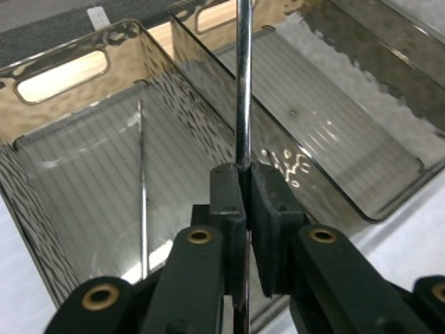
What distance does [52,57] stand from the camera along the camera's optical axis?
9.89 inches

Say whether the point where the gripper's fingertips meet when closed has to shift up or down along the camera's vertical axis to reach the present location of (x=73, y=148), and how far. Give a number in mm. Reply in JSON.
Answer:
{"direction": "up", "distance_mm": 26}

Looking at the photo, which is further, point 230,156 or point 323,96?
point 323,96

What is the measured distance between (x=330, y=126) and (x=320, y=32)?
0.107 m

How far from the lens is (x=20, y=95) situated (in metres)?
0.260

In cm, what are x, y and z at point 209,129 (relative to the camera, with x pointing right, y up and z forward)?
(-1.1, 3.2, 26.0)

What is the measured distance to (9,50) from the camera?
1.224m

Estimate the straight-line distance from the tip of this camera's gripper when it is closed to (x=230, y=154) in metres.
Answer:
0.138

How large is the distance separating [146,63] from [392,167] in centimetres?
27.2

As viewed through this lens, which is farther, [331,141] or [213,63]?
[331,141]

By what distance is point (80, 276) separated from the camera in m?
0.234

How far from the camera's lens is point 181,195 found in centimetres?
27.5

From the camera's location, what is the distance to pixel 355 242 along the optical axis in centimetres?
27.1

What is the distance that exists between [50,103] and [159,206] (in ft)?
0.482

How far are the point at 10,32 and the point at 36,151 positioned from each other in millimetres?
1349

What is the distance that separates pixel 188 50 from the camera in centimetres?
29.5

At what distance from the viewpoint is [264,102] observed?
337 mm

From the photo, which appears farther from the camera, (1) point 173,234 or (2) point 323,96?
(2) point 323,96

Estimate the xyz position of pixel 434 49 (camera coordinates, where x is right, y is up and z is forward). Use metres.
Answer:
(0.210, 0.116, 0.299)

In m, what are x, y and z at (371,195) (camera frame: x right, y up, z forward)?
(0.145, -0.028, 0.293)

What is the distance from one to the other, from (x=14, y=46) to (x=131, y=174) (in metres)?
1.335

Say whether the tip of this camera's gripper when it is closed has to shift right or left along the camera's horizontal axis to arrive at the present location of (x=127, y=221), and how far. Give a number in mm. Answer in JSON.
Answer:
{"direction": "left", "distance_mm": 90}

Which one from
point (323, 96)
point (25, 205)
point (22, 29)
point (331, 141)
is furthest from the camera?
point (22, 29)

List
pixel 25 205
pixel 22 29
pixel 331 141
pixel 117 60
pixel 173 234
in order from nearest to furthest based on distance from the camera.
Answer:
pixel 25 205, pixel 173 234, pixel 117 60, pixel 331 141, pixel 22 29

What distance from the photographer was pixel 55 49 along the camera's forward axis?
25.0cm

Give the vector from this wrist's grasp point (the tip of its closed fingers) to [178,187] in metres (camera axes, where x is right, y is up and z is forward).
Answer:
(-0.048, -0.011, 0.165)

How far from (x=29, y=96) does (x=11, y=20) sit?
1.409 metres
